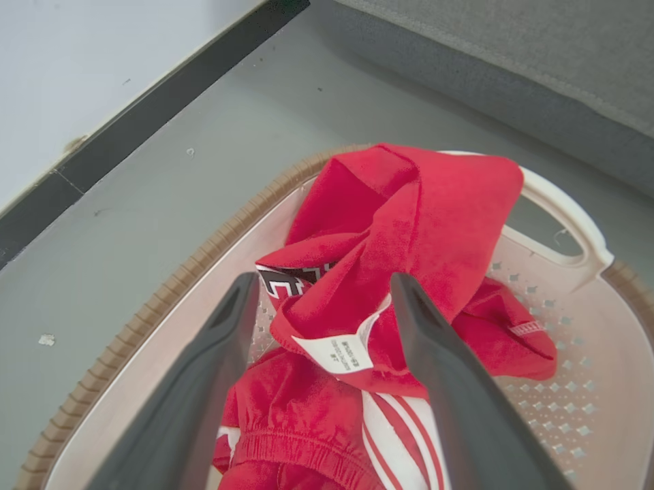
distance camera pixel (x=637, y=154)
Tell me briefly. The depth at pixel (x=637, y=154) is 0.259 m.
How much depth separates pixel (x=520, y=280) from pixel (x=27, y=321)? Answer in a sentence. The camera's distance to pixel (x=27, y=321) is greater than its distance to pixel (x=520, y=280) by 0.116 m.
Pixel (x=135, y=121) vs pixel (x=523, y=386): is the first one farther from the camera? Yep.
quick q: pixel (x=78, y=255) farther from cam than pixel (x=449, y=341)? Yep.
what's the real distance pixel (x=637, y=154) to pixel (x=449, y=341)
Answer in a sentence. In the real scene, pixel (x=637, y=154) and pixel (x=449, y=341) are separated by 0.310 m, point to point.
